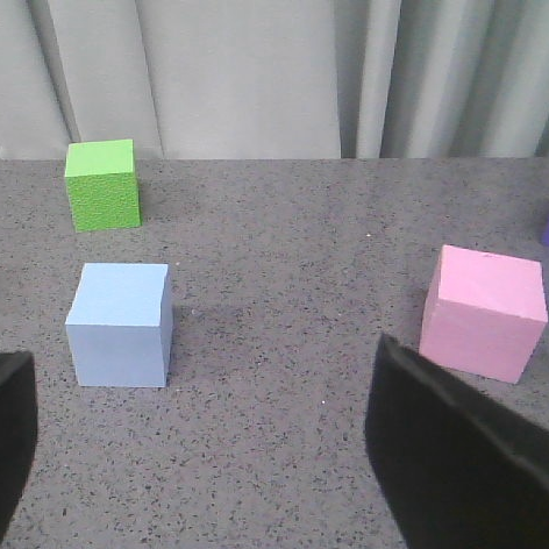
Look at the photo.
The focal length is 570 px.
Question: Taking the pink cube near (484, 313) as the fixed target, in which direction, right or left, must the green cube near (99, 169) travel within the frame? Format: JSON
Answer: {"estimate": "right"}

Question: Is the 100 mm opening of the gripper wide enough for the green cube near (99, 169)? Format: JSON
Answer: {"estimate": true}

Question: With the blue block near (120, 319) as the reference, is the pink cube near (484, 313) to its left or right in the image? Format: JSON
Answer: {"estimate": "right"}

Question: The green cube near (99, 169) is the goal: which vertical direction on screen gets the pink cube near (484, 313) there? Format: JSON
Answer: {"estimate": "up"}

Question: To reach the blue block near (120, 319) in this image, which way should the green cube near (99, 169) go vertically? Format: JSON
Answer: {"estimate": "down"}

